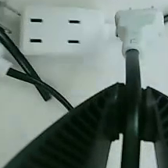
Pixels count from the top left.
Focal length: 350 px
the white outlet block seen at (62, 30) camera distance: 22 cm
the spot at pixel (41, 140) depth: 10 cm
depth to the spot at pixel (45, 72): 23 cm
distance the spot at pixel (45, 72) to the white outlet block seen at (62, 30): 3 cm
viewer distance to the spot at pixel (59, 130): 11 cm
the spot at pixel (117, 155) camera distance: 24 cm
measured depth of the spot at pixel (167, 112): 12 cm
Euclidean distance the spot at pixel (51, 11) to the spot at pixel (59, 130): 12 cm
